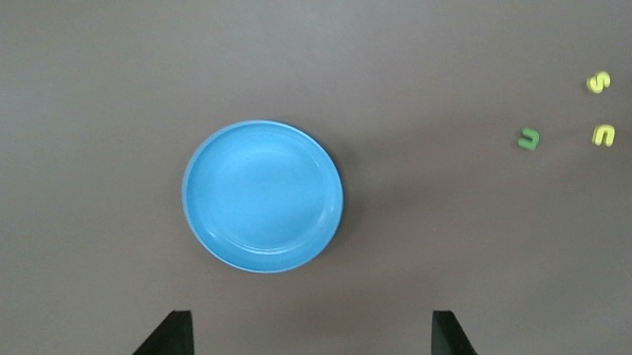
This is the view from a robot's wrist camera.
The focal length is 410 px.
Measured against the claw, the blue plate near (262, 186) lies left.
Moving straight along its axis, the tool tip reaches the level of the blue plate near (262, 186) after 36.0 cm.
